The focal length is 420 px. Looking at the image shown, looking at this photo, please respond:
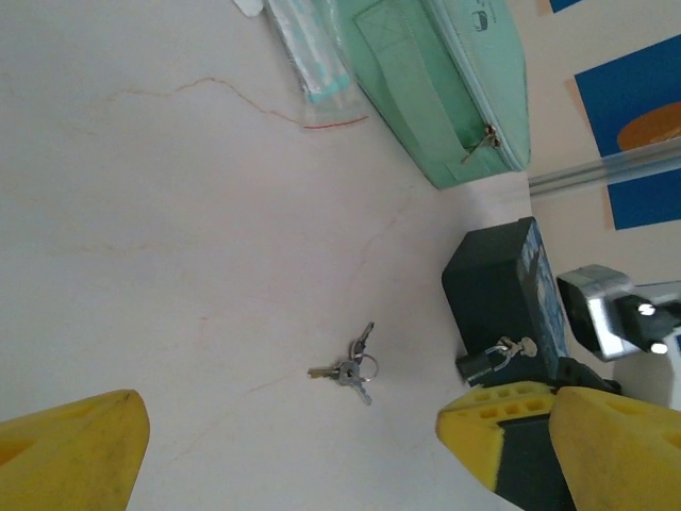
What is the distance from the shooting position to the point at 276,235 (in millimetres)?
244

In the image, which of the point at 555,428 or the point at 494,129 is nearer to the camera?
the point at 555,428

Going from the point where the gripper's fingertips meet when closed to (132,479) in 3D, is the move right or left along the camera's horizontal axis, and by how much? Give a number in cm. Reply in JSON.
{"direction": "left", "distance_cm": 4.7}

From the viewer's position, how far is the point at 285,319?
0.779ft

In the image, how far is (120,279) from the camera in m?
0.17

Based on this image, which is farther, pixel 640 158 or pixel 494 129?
pixel 640 158

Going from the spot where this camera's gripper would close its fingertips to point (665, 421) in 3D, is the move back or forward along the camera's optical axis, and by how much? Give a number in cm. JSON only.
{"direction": "back", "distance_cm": 2.1}

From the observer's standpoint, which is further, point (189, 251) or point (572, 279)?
point (572, 279)

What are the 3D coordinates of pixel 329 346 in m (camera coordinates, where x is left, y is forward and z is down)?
(0.007, 0.264, 0.058)

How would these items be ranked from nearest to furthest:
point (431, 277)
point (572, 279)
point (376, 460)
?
point (572, 279), point (376, 460), point (431, 277)

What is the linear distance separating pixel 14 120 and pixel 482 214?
51.2cm

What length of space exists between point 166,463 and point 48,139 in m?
0.14

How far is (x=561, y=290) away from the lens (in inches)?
8.99

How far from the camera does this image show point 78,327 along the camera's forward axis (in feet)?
0.50

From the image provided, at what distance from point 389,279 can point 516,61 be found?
30.2 centimetres

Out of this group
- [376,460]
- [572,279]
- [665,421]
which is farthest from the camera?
[376,460]

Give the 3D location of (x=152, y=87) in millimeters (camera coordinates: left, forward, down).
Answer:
(89, 196, -79)

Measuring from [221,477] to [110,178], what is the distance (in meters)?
0.14

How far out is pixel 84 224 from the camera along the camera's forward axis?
0.529 ft

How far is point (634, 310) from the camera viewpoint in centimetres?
18.7

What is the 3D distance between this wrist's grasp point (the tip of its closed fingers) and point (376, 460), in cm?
21.5

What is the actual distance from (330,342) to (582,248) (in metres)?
0.72

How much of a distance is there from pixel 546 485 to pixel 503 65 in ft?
1.22

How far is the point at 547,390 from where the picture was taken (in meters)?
0.23

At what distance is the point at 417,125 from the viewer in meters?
0.35

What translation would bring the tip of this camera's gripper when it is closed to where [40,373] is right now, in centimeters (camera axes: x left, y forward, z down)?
(10.4, 4.8, 0.6)

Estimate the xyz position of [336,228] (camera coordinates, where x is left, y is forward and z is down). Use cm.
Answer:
(0.3, 29.2, -1.8)
